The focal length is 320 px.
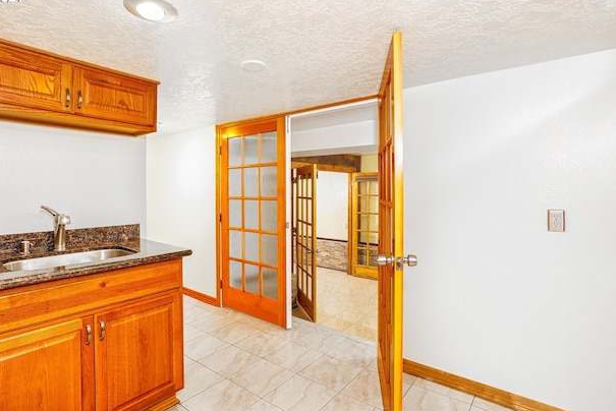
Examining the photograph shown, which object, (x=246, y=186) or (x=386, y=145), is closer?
(x=386, y=145)

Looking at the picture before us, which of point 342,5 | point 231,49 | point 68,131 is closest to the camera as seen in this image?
point 342,5

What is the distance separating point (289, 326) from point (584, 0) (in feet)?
9.63

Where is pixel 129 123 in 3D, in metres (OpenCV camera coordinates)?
(-1.18, -0.54, 2.08)

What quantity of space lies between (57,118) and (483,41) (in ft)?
7.68

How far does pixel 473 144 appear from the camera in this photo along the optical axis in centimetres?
206

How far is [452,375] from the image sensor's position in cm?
214

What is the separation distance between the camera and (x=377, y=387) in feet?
7.07

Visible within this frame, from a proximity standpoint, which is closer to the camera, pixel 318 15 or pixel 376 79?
pixel 318 15

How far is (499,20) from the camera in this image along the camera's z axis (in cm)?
143

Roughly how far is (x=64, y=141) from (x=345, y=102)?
6.68 feet

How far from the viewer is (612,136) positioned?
5.59 feet

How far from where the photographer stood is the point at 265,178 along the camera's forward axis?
3.20 metres

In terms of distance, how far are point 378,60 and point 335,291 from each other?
3507mm

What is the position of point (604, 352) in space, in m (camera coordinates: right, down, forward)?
(1.59, 0.79, 1.73)

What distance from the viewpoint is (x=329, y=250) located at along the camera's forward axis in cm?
611

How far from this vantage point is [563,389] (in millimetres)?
1823

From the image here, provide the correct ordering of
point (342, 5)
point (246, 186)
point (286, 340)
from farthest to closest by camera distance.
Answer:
point (246, 186) → point (286, 340) → point (342, 5)

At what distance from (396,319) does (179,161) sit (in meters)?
3.43

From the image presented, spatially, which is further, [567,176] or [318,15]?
[567,176]

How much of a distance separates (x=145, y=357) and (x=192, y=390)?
520 mm

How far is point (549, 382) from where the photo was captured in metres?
1.86

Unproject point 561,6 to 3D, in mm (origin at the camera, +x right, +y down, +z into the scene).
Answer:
(1035, -813, 1317)
